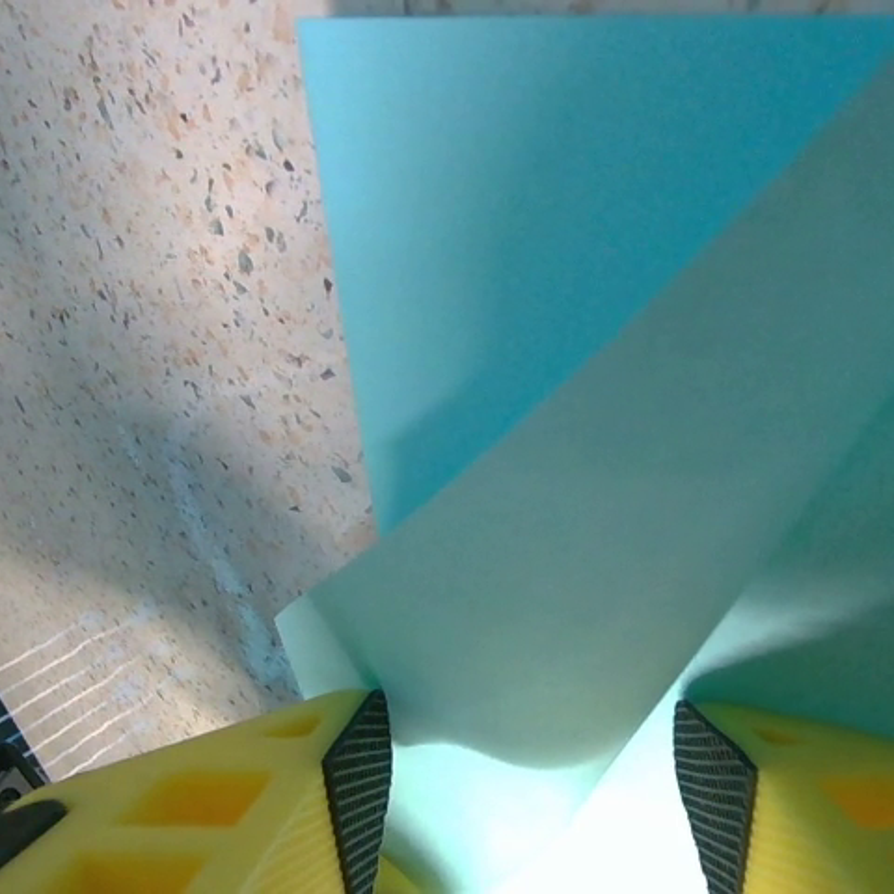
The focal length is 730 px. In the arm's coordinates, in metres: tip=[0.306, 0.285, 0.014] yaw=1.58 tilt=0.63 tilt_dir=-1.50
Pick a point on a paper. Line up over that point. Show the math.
Paper: pixel (678, 373)
Where the gripper would land: (544, 722)
Gap right in the image: about 0.011 m
Gap up in the image: about 0.049 m
Image right, in the arm's axes = (cos(yaw), sin(yaw)) = (cos(1.58), sin(1.58)) = (-0.009, 1.000)
Image up, in the arm's axes = (-sin(yaw), cos(yaw)) = (-1.000, -0.009)
Move = gap right * image right + gap up * image up = 0.011 * (-0.009, 1.000) + 0.049 * (-1.000, -0.009) = (-0.049, 0.011) m
Target = tip + move = (0.306, 0.285) + (-0.049, 0.011) = (0.257, 0.296) m
Distance to move = sqrt((-0.049)^2 + 0.011^2) = 0.050 m
Already lined up (within 0.02 m)? 0.050 >= 0.02, so no
